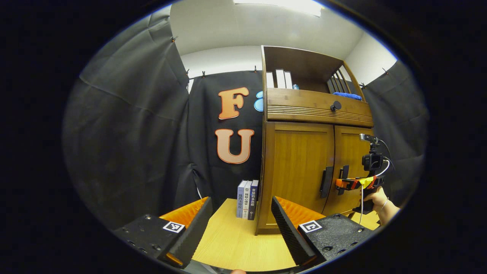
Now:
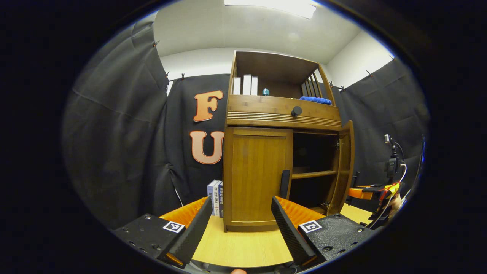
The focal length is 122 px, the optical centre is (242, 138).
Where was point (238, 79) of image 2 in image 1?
[270, 73]
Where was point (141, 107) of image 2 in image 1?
[163, 103]
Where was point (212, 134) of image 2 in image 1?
[239, 132]
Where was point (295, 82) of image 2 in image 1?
[320, 79]
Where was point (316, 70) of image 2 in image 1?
[342, 67]
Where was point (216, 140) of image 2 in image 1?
[243, 138]
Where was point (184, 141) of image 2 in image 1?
[209, 140]
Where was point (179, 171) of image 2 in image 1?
[202, 172]
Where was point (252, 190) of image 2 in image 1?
[292, 190]
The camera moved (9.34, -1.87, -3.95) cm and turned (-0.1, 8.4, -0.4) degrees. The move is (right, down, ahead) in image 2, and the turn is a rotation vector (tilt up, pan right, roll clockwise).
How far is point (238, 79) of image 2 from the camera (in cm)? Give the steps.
Match in image 1: (270, 73)
Lens distortion: too large to triangulate
Estimated depth ≈ 62.6 cm
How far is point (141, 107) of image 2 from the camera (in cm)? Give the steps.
Match in image 1: (163, 103)
Lens distortion: too large to triangulate
Estimated depth ≈ 60.1 cm
